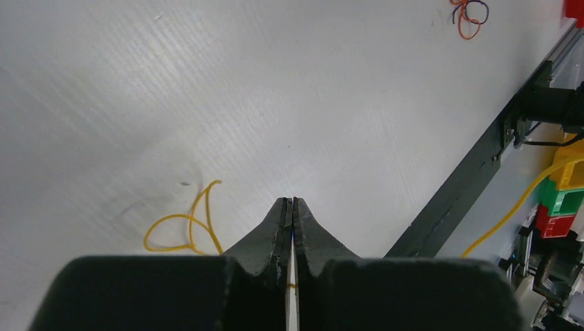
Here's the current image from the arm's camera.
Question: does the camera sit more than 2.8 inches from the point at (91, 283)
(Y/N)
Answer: N

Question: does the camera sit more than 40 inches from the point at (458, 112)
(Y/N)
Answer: N

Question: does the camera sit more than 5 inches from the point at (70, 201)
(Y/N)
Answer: Y

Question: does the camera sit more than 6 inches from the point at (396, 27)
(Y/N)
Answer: Y

